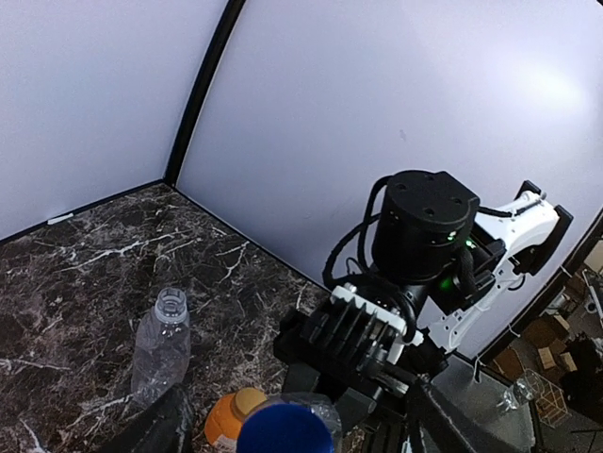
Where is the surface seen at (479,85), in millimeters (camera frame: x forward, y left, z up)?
(549, -383, 294)

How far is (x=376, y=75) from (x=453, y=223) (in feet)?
1.824

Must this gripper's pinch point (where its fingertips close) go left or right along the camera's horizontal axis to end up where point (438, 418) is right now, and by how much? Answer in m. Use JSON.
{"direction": "right", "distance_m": 0.034}

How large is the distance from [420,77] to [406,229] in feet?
1.799

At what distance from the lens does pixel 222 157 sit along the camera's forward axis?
32.69 inches

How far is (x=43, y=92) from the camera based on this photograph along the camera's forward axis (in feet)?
1.293

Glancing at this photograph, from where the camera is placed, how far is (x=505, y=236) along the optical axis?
0.285 meters

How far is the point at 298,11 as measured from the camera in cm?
63.1

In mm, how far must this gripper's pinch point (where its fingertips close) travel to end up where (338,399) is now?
84

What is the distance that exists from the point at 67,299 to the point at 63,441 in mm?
232

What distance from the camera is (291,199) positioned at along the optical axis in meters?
0.795

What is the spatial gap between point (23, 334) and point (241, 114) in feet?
2.192

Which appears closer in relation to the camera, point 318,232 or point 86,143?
point 86,143

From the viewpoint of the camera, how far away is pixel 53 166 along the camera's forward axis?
19.62 inches

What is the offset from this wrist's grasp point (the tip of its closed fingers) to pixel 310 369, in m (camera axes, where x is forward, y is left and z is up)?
(0.079, -0.007, -0.026)

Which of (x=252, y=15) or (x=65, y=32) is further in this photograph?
(x=252, y=15)

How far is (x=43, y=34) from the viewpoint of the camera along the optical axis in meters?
0.329

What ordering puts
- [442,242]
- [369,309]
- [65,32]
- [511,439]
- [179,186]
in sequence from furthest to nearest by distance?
[179,186], [511,439], [65,32], [442,242], [369,309]

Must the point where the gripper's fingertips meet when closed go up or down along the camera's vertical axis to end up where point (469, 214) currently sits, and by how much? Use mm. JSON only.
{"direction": "up", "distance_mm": 63}

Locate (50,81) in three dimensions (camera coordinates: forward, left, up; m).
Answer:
(0.395, 0.406, 0.244)

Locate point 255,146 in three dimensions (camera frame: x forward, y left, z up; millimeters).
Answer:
(784, 94, 201)

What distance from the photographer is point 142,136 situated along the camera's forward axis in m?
0.707

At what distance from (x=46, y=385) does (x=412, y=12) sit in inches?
35.66

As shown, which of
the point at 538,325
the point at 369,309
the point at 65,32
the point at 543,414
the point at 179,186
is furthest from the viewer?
the point at 538,325

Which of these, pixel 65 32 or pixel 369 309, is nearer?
pixel 369 309

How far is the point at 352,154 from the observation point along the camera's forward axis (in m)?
0.702

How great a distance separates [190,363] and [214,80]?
0.671m
